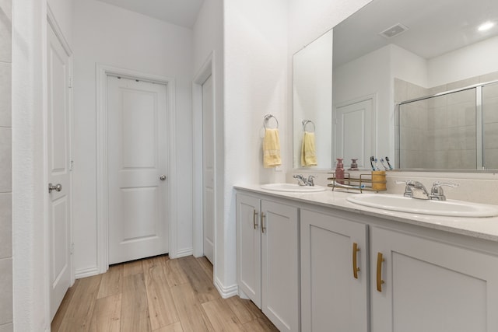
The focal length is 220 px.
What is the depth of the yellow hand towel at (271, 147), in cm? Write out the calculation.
Endpoints: (270, 128), (271, 167)
Physical span ≈ 32.5 cm
Apparent span = √((271 - 270)² + (167 - 128)²) = 39 px
Distance from the camera = focal length · physical span / apparent span = 220 · 32.5 / 39 = 183.3 cm
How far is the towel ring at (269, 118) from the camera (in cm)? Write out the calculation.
Endpoints: (263, 122), (278, 122)
Physical span ≈ 13.6 cm
Apparent span = 278 - 263 = 15 px
Distance from the camera = focal length · physical span / apparent span = 220 · 13.6 / 15 = 199.5 cm
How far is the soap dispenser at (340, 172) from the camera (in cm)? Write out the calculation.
Endpoints: (339, 158), (339, 183)
Physical span ≈ 17.4 cm
Apparent span = 183 - 158 = 25 px
Distance from the camera = focal length · physical span / apparent span = 220 · 17.4 / 25 = 153.1 cm
